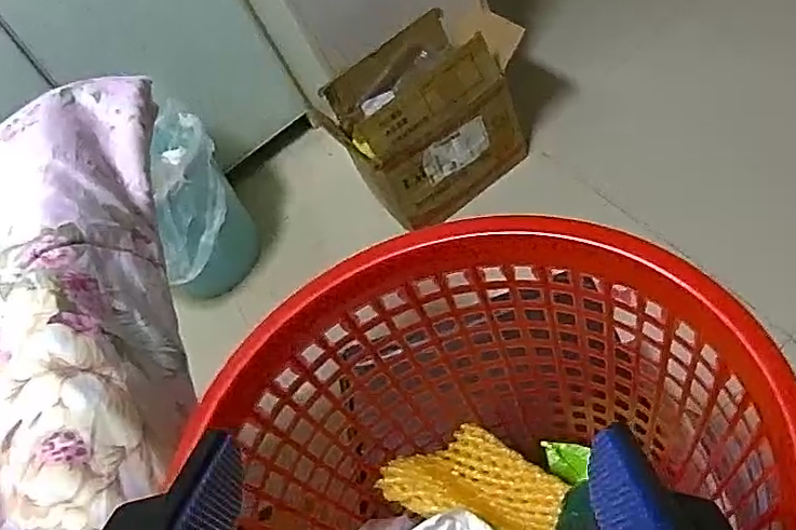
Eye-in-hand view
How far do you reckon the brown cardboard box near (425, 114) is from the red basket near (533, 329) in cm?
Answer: It comes to 78.8 centimetres.
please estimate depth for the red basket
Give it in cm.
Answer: Approximately 25.6 centimetres.
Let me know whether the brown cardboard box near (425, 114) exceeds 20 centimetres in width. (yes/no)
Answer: yes
